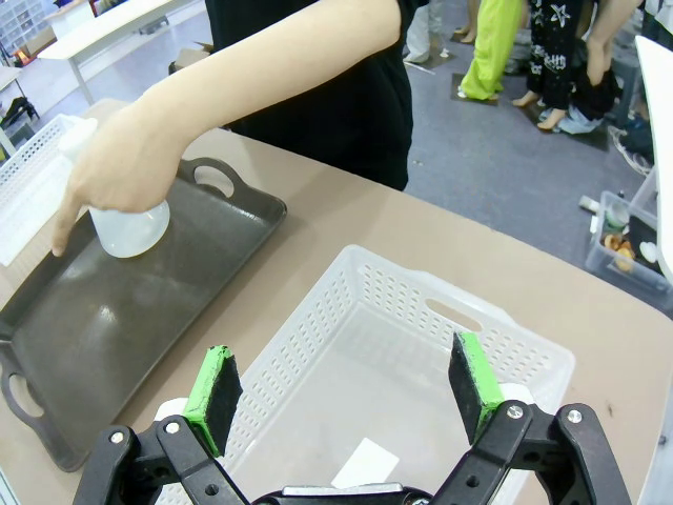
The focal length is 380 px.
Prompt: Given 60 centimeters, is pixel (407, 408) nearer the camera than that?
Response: yep

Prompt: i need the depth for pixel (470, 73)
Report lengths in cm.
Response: Somewhere near 201.1 centimeters.

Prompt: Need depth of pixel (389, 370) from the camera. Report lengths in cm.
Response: 34.0 centimeters.

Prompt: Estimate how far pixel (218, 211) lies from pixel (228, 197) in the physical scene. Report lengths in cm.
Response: roughly 2.4 centimeters

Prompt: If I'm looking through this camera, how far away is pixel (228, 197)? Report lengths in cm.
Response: Estimated at 47.7 centimeters.

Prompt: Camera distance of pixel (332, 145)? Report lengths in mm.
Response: Its depth is about 555 millimeters.

